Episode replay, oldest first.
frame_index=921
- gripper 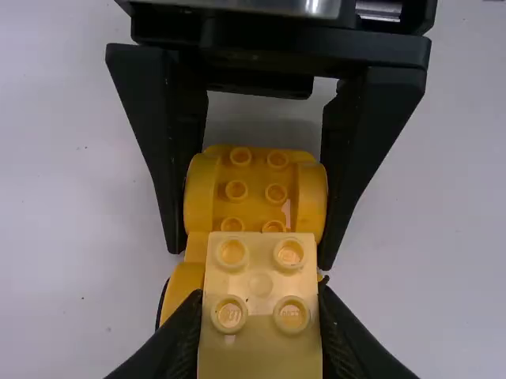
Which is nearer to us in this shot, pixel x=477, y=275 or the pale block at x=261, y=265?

the pale block at x=261, y=265

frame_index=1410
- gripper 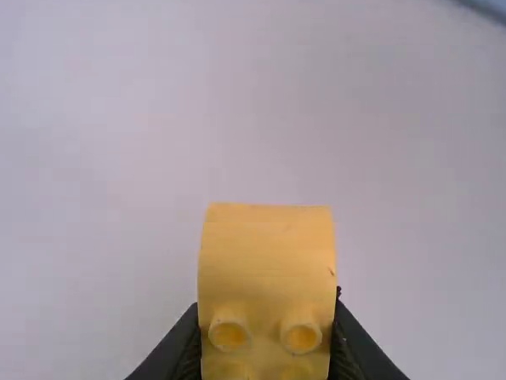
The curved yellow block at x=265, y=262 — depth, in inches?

approximately 3.1 inches

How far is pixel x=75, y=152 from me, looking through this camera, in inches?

approximately 9.9 inches

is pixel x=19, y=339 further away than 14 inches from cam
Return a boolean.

false

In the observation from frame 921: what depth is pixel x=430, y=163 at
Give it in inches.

approximately 6.6 inches

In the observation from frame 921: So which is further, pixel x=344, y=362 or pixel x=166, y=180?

pixel x=166, y=180

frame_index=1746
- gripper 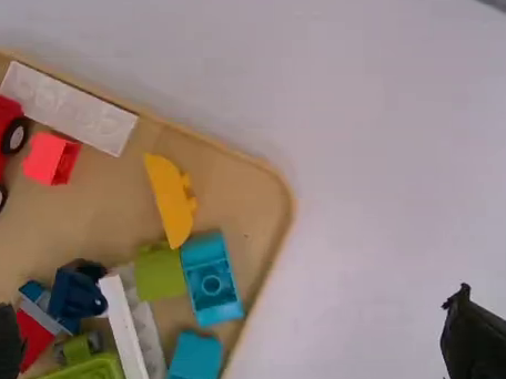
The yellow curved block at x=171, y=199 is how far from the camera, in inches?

approximately 11.2 inches

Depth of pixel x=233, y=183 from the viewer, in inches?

approximately 12.5 inches

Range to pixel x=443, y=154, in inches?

approximately 12.9 inches

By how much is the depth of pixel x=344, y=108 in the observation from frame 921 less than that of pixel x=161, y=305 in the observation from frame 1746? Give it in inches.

8.1 inches

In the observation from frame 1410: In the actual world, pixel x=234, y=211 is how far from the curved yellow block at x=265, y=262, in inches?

approximately 0.7 inches

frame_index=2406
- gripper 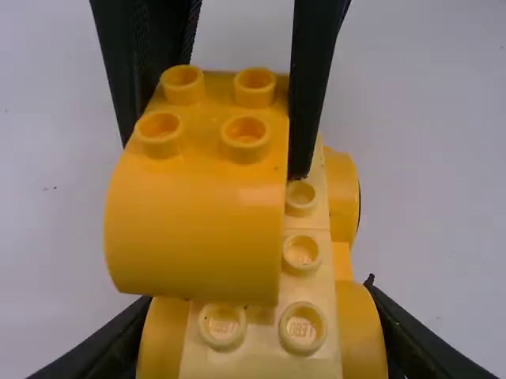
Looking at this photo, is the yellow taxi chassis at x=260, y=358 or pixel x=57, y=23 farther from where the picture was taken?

pixel x=57, y=23

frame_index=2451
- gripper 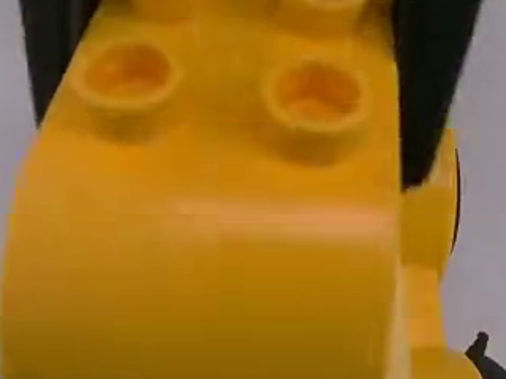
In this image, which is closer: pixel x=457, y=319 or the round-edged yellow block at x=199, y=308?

the round-edged yellow block at x=199, y=308

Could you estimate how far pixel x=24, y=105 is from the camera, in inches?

approximately 5.6 inches

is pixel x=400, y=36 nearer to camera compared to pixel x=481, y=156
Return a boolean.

true

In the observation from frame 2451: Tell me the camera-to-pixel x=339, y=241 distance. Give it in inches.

approximately 2.0 inches

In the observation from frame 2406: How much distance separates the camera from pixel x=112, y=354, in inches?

approximately 2.3 inches

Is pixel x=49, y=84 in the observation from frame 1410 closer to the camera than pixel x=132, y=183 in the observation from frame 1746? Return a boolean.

true

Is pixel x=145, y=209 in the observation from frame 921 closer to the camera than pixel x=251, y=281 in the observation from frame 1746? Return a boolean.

true

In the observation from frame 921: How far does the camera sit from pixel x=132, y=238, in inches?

approximately 5.6 inches

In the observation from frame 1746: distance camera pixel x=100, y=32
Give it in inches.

approximately 12.1 inches

